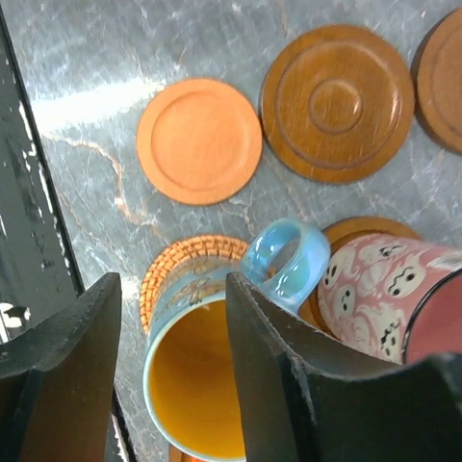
if the fingers only open to 1.7 inches, is the brown coaster at x=337, y=100 narrow enough for them?
Answer: no
When the brown coaster at x=337, y=100 is moved to the blue mug at x=190, y=385, does it go right or left in the photo?
Answer: left
Relative to the orange coaster at x=198, y=129, which way is the brown coaster at x=337, y=100 in the photo: right or left?
Answer: right
Is the orange coaster at x=198, y=129 narrow enough for fingers limited to a 4.4 inches opening?
Answer: yes
If the robot picked up the pink speckled cup at x=419, y=298, would it need to carry it left or right to reach the blue mug at x=190, y=385?
Answer: left
From the camera's point of view, does the orange coaster at x=198, y=129 need to move closer or farther to get to the pink speckled cup at x=419, y=298?
Answer: closer
